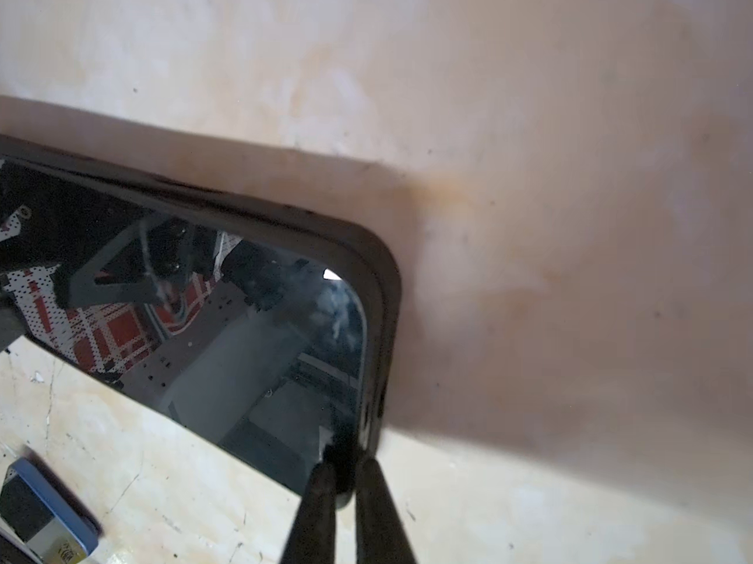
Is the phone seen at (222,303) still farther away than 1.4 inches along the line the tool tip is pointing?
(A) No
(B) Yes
A
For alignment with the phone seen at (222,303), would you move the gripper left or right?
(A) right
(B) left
B
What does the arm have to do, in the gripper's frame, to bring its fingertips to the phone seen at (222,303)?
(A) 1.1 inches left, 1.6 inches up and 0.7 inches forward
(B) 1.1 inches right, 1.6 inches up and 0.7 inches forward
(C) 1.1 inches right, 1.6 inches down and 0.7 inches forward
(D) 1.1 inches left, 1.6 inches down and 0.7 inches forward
A
